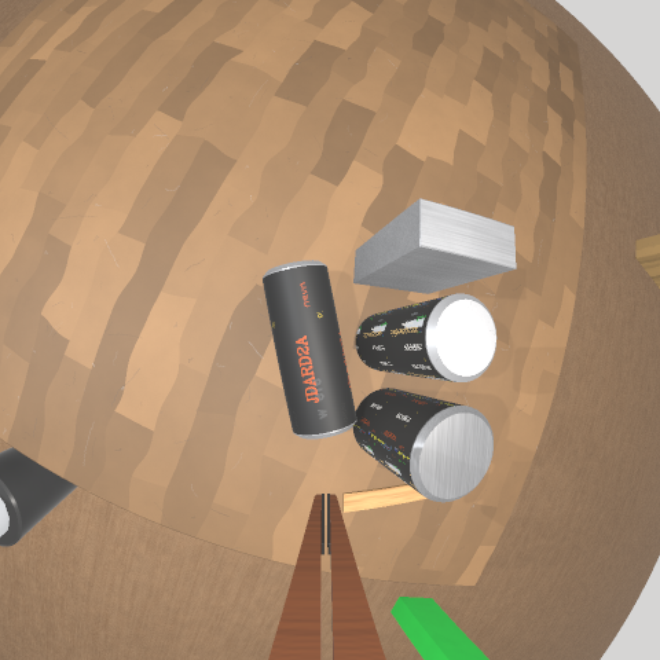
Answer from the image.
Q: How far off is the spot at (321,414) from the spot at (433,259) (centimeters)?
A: 13.5
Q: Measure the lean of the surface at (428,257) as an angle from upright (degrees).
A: 0
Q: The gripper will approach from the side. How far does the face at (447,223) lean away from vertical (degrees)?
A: 90
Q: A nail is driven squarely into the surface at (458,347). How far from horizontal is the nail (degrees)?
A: 90
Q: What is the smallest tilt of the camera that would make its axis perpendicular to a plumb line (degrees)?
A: 75
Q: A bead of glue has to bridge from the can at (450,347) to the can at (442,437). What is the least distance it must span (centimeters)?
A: 1.6
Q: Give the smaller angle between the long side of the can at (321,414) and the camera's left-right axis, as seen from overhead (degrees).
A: 79
